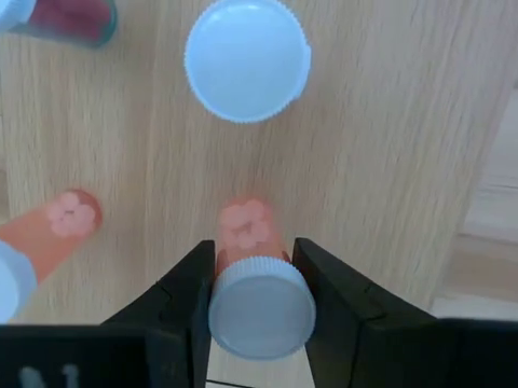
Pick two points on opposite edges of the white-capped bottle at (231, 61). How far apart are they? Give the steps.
Real size: about 2.7 cm
Endpoints: (185, 61), (311, 61)
Size in pixels = 311 - 185 = 126 px
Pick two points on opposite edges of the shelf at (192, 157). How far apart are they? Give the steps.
Real size: about 20.3 cm
Endpoints: (6, 165), (484, 145)
Size in pixels = sqrt((484 - 6)^2 + (165 - 145)^2) = 478 px
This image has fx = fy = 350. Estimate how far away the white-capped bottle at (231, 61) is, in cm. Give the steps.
Distance = focal length * real size / size in pixels = 350 * 2.7 / 126 = 7.5 cm
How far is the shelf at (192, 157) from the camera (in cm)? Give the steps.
Distance = focal length * real size / size in pixels = 350 * 20.3 / 478 = 14.9 cm
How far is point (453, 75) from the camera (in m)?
0.128
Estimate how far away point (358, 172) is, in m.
0.143
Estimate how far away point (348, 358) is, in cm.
6.8
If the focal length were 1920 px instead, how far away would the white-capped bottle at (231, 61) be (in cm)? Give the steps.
Distance = focal length * real size / size in pixels = 1920 * 2.7 / 126 = 41.1 cm
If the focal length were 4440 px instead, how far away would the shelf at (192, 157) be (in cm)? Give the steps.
Distance = focal length * real size / size in pixels = 4440 * 20.3 / 478 = 188.6 cm
